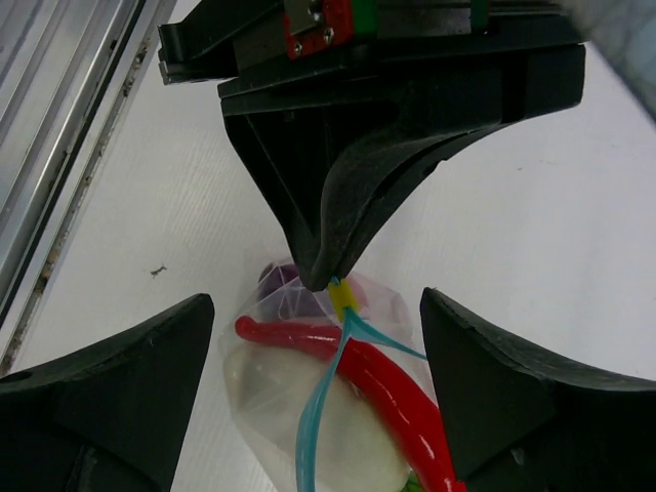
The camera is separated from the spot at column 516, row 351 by 3.5 inches.
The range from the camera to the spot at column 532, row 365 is 3.1 inches.
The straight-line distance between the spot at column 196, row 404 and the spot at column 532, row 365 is 11.1 inches.
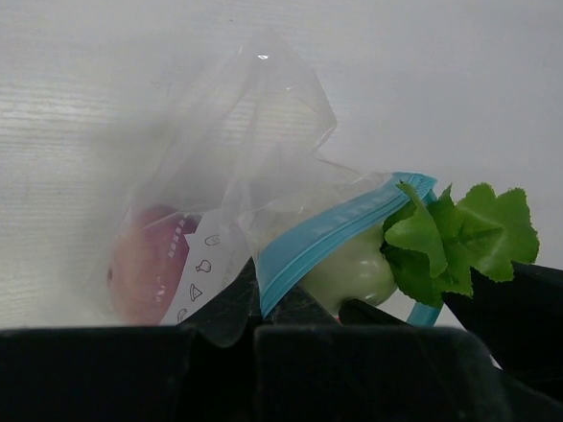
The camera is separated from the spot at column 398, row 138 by 12.8 inches.
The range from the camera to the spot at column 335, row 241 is 4.8 inches.
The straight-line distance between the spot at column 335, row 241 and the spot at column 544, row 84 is 15.3 inches.
